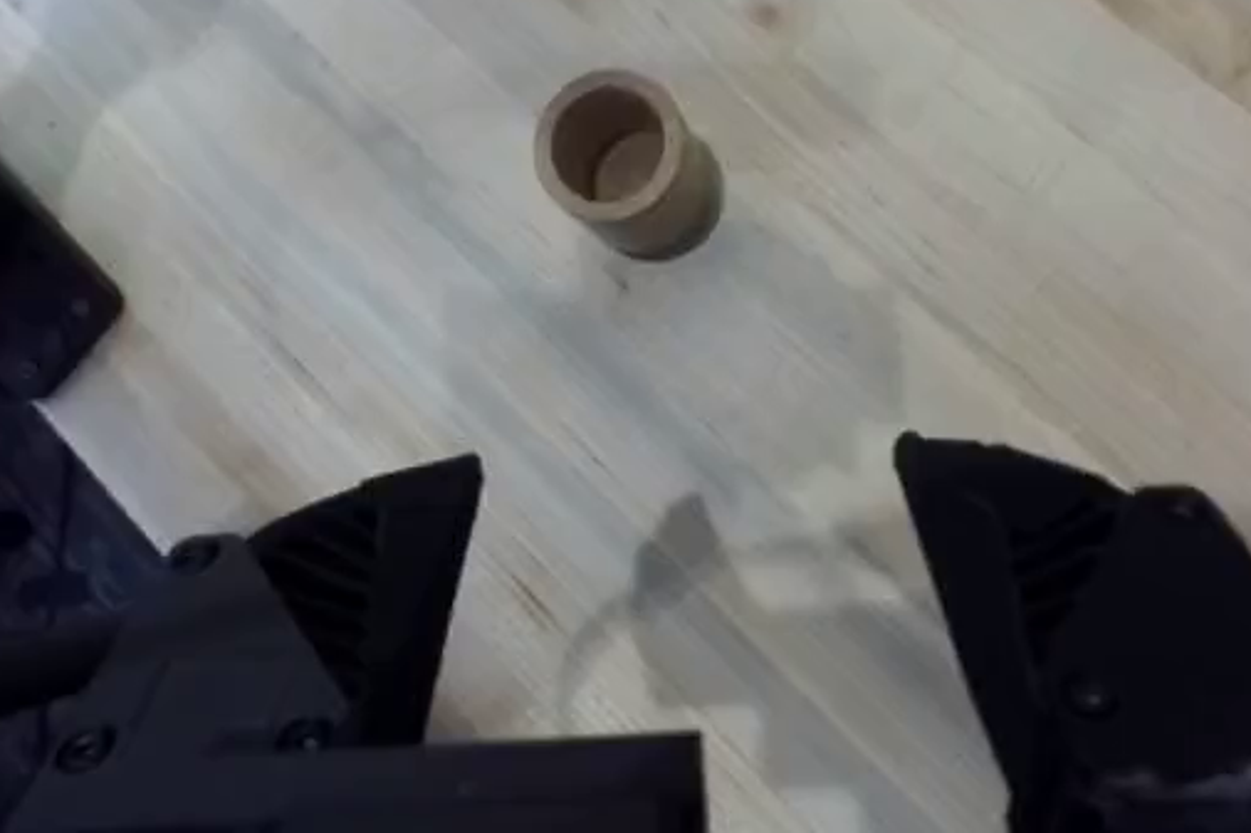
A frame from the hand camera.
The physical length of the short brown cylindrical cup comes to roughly 8.4 cm.
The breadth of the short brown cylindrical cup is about 5.3 cm.
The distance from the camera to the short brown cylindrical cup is 36.4 cm.
